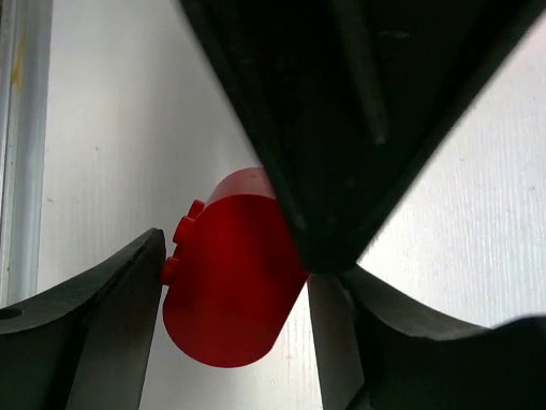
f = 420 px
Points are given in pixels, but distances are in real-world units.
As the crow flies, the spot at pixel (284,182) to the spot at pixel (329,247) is 2.0 cm.
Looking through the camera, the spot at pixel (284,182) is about 8.9 cm away.
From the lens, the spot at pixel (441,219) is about 29.5 cm away.
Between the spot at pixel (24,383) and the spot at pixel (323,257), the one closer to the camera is the spot at pixel (24,383).
